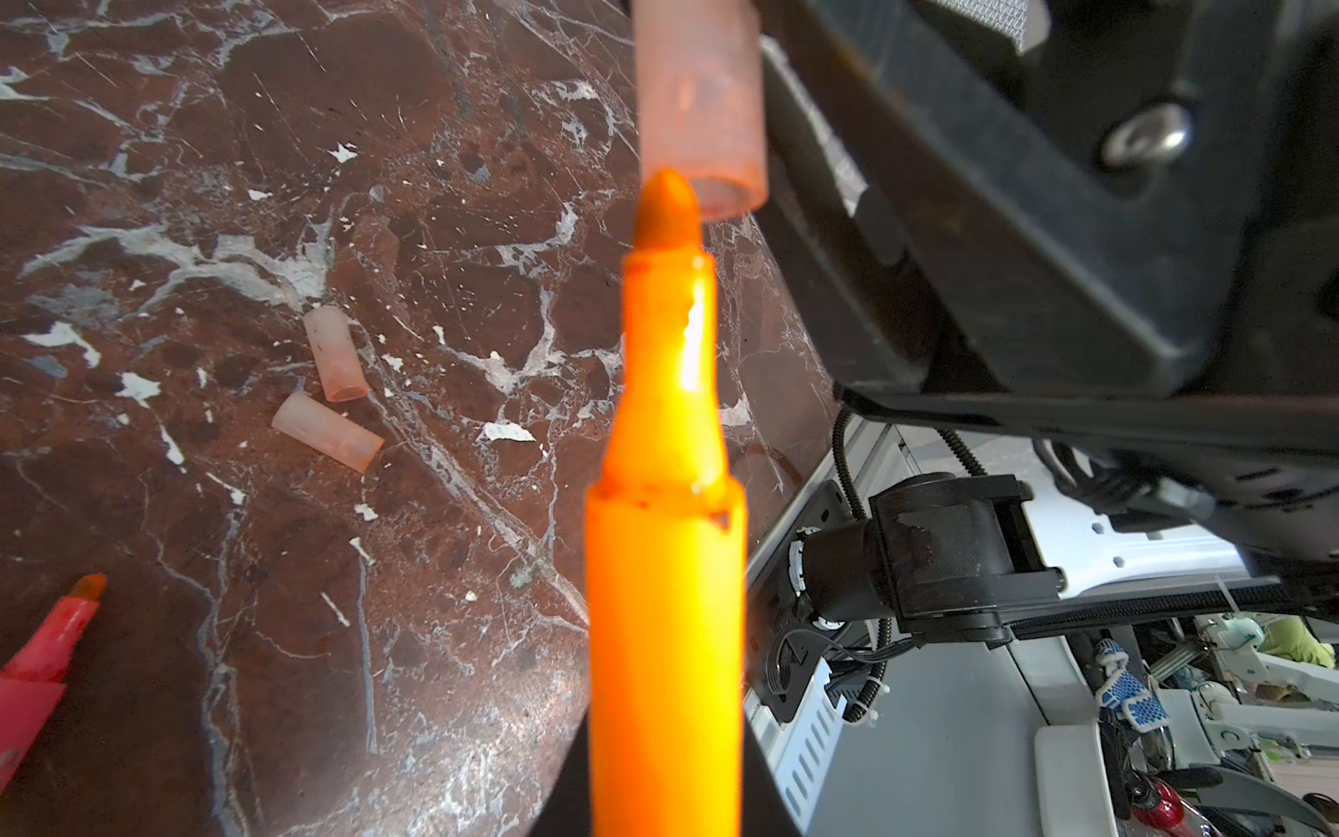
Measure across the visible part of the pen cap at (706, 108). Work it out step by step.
Real span ≈ 1.5 cm
Opposite edges: (637, 112), (764, 106)
Span in the image = √((764 − 637)² + (112 − 106)²) = 127 px
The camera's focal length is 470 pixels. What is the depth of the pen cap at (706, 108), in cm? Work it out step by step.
Distance = focal length × real span ÷ span in the image = 470 × 1.5 ÷ 127 = 5.6 cm
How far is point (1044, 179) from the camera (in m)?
0.052
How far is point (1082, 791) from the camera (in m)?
0.469
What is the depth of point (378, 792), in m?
0.168
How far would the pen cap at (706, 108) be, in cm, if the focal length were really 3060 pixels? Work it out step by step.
Distance = focal length × real span ÷ span in the image = 3060 × 1.5 ÷ 127 = 36.1 cm
